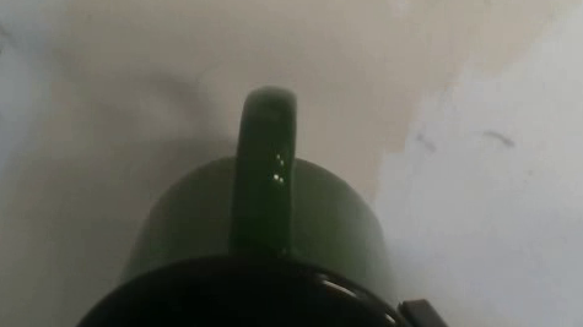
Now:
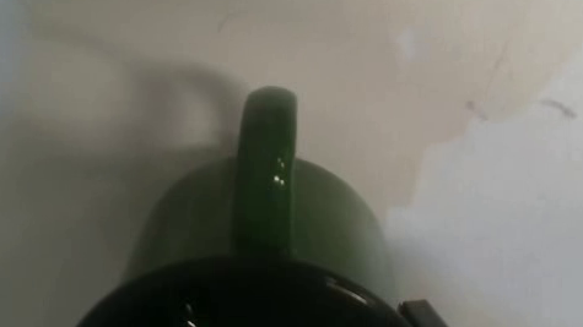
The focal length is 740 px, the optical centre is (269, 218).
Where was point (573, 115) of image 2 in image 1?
[512, 144]
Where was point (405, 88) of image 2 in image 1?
[361, 125]
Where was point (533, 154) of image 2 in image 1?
[479, 180]
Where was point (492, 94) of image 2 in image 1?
[438, 128]
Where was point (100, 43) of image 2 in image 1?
[96, 94]
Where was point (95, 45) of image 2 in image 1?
[91, 96]
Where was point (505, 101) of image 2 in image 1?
[450, 133]
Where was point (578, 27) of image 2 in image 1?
[509, 67]
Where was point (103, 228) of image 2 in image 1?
[103, 255]
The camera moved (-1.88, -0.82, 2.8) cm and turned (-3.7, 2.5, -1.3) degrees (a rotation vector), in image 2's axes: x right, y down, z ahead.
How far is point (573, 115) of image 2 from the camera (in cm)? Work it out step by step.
In image 1: (512, 144)
Lens distortion: small
With the camera's turn undone = (512, 144) rotated by (3.7, -2.5, 1.3) degrees = (481, 102)
Disparity in x = 481 - 573 = -92 px
Pixels from centre = 481 - 269 = 212 px
Depth = (focal length × move right - pixels from centre × move ahead) / disparity = (740 × (-1.88) - 212 × 2.8) / (-92) = (-1391.2 - 593.6) / (-92) = -1984.8 / (-92) = 21.6 cm
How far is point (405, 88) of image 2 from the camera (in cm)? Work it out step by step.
In image 1: (361, 125)
Lens distortion: small
With the camera's turn undone = (361, 125) rotated by (3.7, -2.5, 1.3) degrees = (332, 78)
Disparity in x = 332 - 405 = -73 px
Pixels from centre = 332 - 269 = 63 px
Depth = (focal length × move right - pixels from centre × move ahead) / disparity = (740 × (-1.88) - 63 × 2.8) / (-73) = (-1391.2 - 176.4) / (-73) = -1567.6 / (-73) = 21.5 cm
